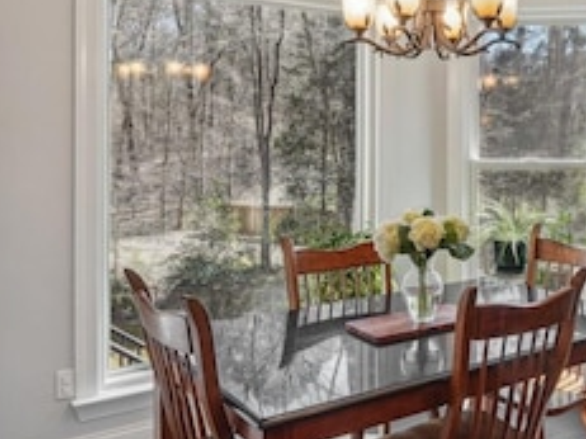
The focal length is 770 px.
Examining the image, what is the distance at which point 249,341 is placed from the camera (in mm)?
2482

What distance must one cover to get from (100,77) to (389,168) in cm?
156

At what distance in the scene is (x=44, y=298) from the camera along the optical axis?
3.28 meters

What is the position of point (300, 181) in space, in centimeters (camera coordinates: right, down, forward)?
(6, -20, 397)

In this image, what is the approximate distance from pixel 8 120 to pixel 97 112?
0.33 metres

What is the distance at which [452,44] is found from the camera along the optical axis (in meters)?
2.46

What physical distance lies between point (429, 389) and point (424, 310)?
501mm

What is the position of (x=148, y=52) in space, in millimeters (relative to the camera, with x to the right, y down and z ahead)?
(-616, -753, 3493)

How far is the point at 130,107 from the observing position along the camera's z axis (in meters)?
3.48

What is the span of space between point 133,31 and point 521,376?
89.9 inches

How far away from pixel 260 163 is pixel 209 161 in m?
0.27

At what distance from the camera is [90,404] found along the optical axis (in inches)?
134

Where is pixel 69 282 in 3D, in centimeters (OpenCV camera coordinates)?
(-86, 24, 333)

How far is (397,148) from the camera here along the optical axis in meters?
4.10

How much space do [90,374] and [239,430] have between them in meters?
1.55

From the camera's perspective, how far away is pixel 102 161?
10.9 ft

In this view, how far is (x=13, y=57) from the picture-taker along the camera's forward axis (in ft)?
10.2

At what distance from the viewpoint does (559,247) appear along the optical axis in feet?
9.94
